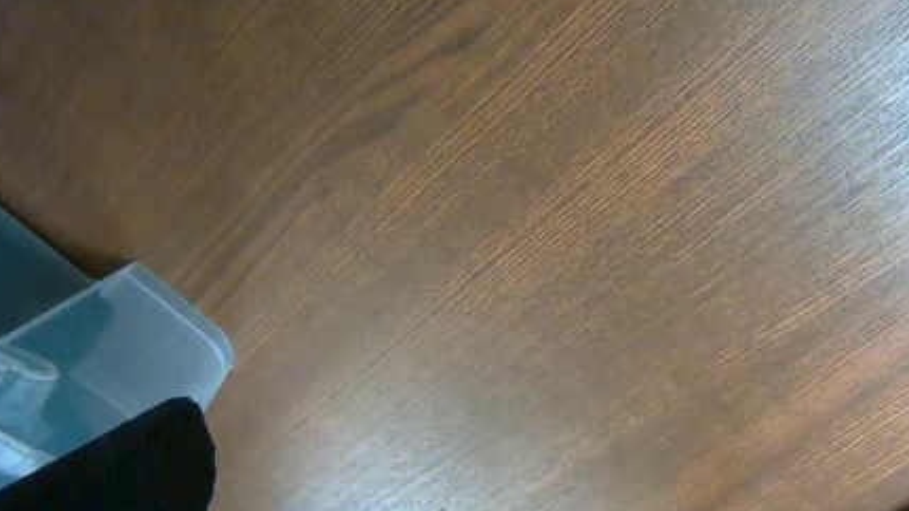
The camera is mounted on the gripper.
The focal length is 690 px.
left or right from the gripper to the container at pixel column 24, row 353: left
fingertips to the container along approach axis: 0.145m
